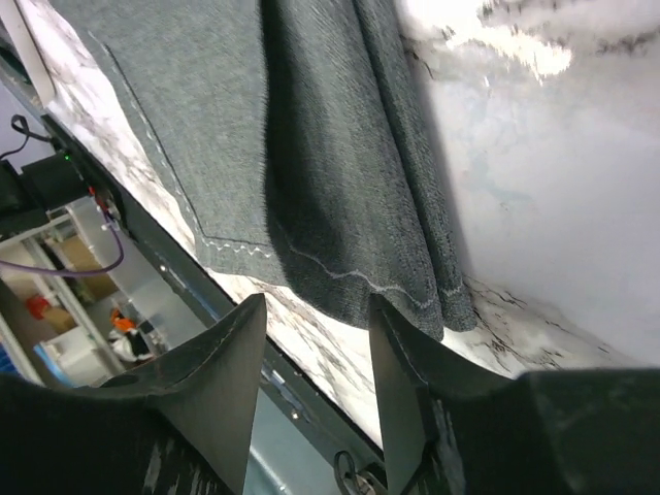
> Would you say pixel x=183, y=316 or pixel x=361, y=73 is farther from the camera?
Pixel x=183, y=316
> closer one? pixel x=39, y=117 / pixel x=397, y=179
Pixel x=397, y=179
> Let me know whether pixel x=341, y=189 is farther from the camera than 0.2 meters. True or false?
False
